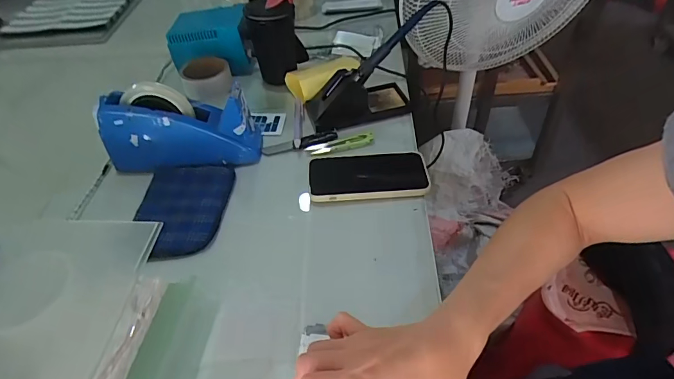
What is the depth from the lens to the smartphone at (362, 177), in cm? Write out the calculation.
Edges: (309, 182), (428, 173)
True span parallel to the image plane ≈ 16.2 cm
Span in the image = sqrt((428 - 309)^2 + (182 - 173)^2) = 119 px
Focal length ≈ 420 px
Depth = focal length * true span / span in the image = 420 * 16.2 / 119 = 57.2 cm
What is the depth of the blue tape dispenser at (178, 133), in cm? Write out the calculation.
Edges: (100, 137), (259, 128)
True span parallel to the image plane ≈ 22.4 cm
Span in the image = sqrt((259 - 100)^2 + (137 - 128)^2) = 159 px
Depth = focal length * true span / span in the image = 420 * 22.4 / 159 = 59.2 cm
